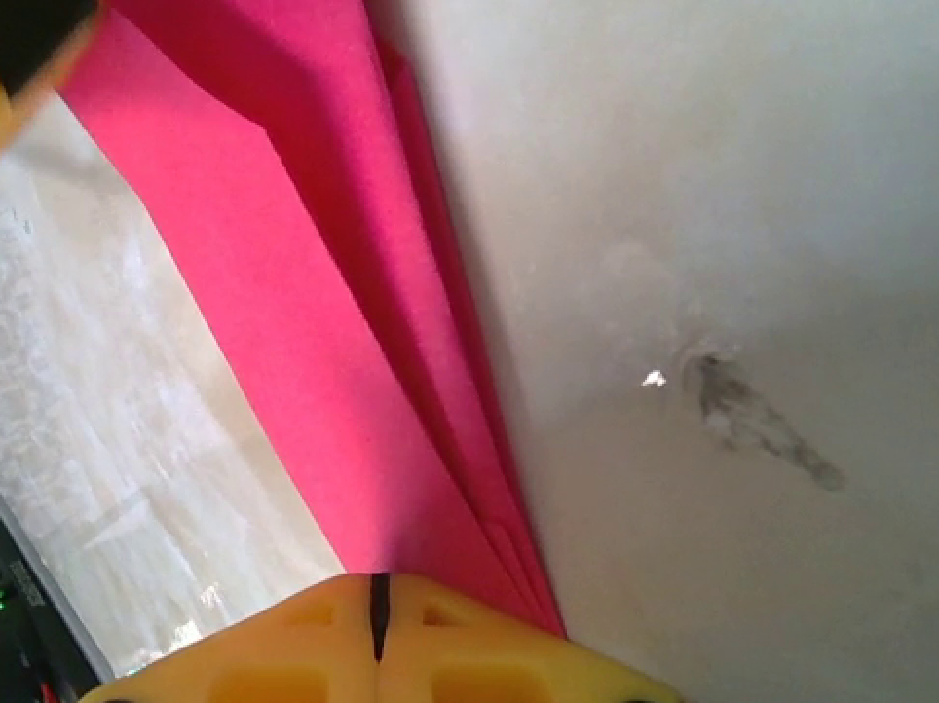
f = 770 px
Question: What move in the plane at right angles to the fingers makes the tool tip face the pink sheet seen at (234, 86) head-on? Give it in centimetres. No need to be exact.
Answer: 2 cm left, then 6 cm up

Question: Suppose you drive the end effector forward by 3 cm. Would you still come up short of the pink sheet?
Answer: no

